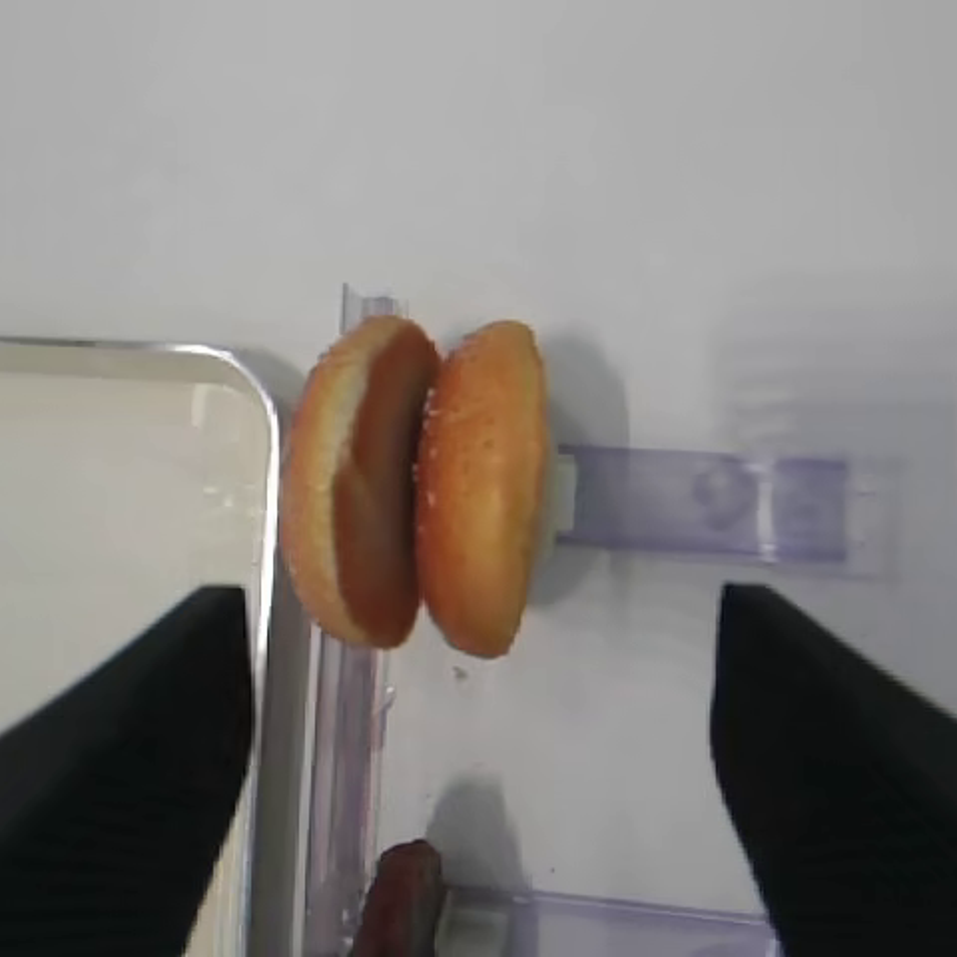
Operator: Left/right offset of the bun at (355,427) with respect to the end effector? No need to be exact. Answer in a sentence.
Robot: In the left-right direction, the bun at (355,427) is displaced from the claw by 3 cm to the left.
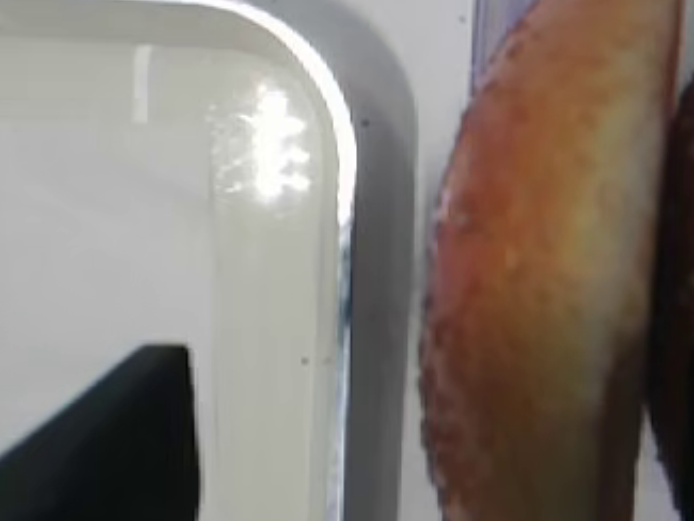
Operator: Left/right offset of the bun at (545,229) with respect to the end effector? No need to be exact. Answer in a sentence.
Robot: In the left-right direction, the bun at (545,229) is displaced from the claw by 1 cm to the right.
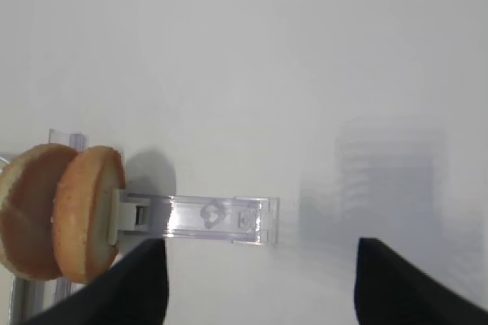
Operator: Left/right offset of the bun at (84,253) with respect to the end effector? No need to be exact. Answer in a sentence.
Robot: In the left-right direction, the bun at (84,253) is displaced from the claw by 11 cm to the left.
